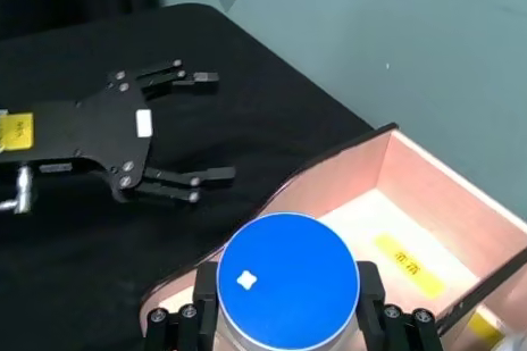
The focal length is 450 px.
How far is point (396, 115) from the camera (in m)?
0.49
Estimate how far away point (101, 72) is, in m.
0.59
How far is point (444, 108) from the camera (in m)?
0.44
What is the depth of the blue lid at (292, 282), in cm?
14.7
